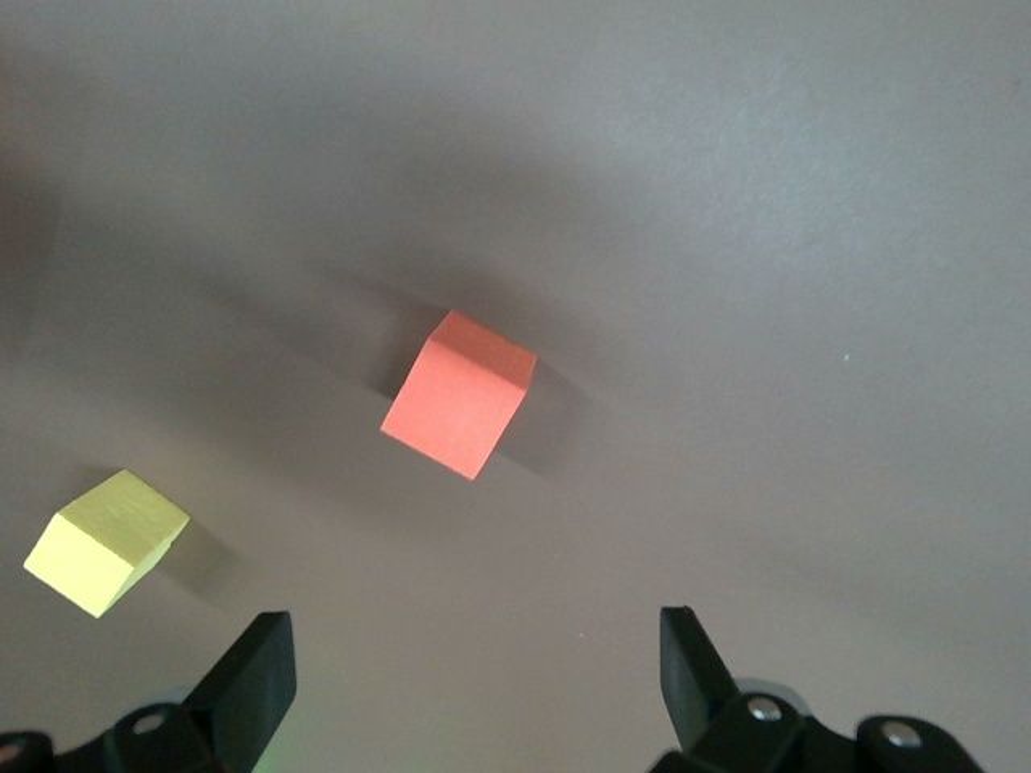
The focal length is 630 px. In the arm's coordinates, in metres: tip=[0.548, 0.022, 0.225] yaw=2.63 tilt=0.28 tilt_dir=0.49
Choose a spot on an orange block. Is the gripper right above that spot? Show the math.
Orange block: pixel (467, 385)
Where the gripper would land: (553, 360)
Error right in the picture ≈ -0.039 m
Error up in the picture ≈ 0.004 m
Picture right, in the arm's axes = (cos(yaw), sin(yaw)) = (cos(2.63), sin(2.63)) = (-0.872, 0.490)
Picture up, in the arm's axes = (-sin(yaw), cos(yaw)) = (-0.490, -0.872)
Move = error right × picture right + error up × picture up = -0.039 × (-0.872, 0.490) + 0.004 × (-0.490, -0.872) = (0.032, -0.023) m
Goal = tip + move = (0.548, 0.022) + (0.032, -0.023) = (0.580, -0.001) m
Length of the move = √(0.032² + (-0.023)²) = 0.039 m
Lined up (within 0.02 m)? 0.039 ≥ 0.02, so no
